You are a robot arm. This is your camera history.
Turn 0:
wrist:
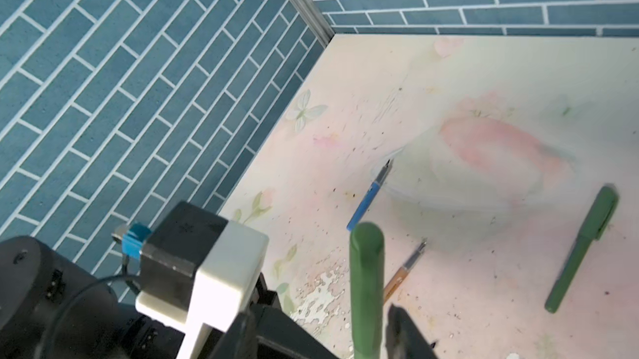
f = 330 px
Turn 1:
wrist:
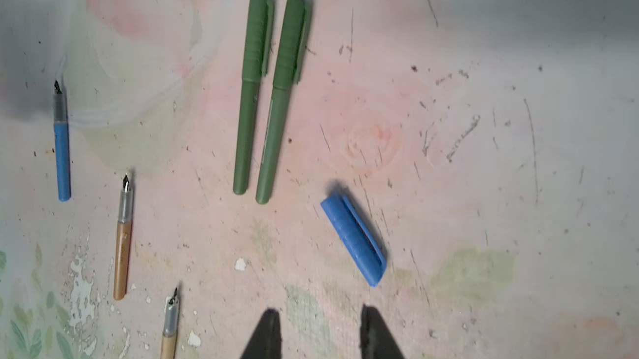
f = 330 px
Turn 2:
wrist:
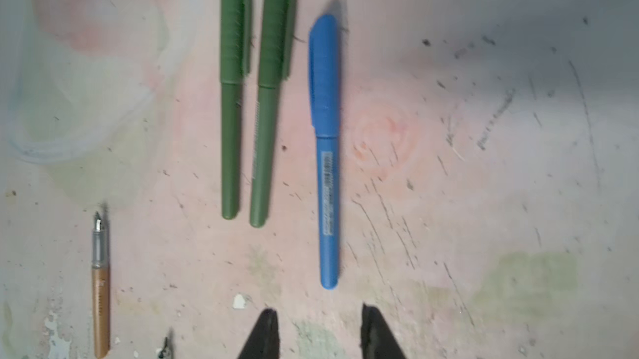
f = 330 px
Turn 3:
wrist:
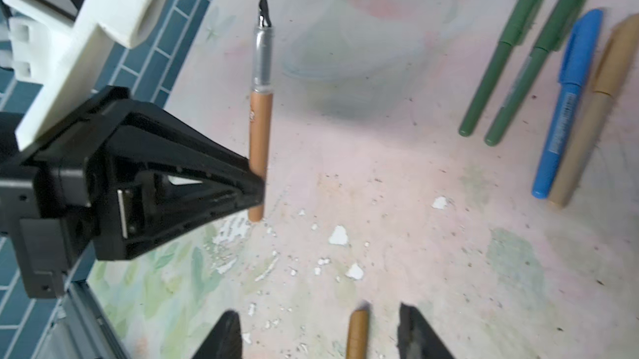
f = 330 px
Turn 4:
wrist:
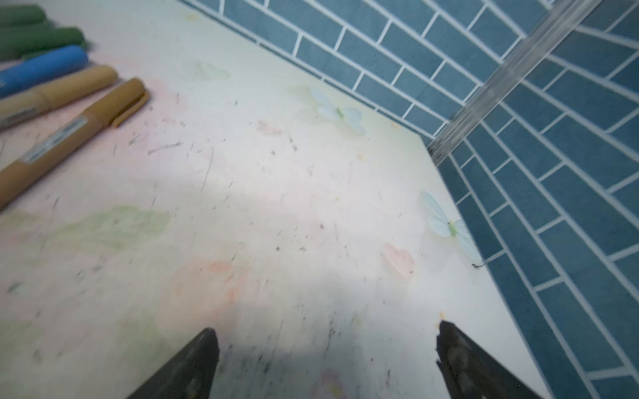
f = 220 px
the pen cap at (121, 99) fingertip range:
21.9 centimetres
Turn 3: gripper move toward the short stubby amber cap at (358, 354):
3.5 centimetres right, 17.6 centimetres down, 10.1 centimetres forward
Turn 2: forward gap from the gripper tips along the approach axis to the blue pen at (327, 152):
9.2 centimetres
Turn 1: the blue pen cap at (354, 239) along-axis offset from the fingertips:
9.6 centimetres
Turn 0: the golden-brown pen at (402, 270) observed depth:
43.3 centimetres
